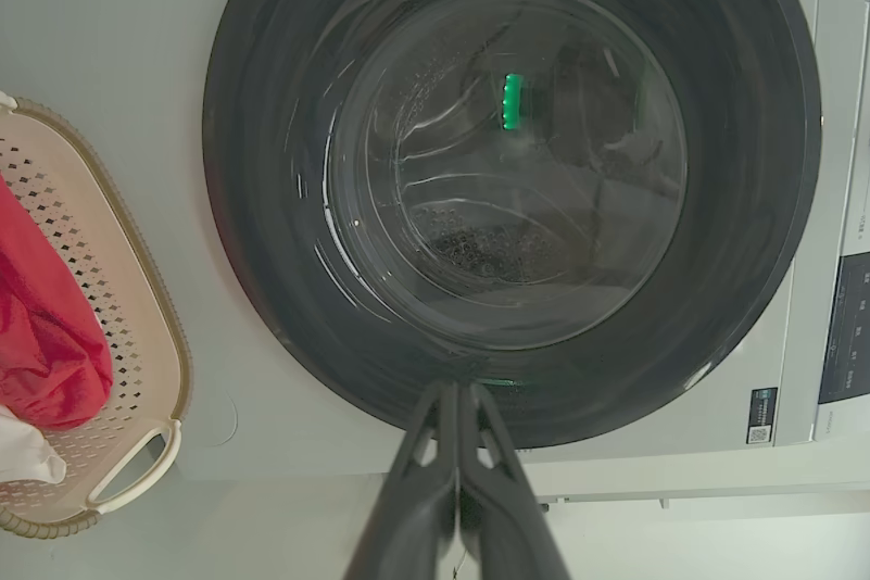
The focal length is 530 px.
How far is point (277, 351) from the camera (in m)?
0.52
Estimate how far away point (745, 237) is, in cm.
38.3
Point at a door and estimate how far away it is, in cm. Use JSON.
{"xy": [514, 178], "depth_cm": 46.4}
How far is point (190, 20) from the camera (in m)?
0.40
